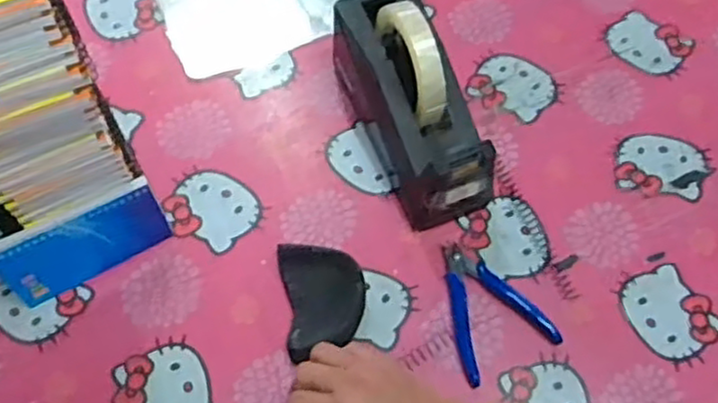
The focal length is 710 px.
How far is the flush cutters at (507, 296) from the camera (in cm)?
60.0
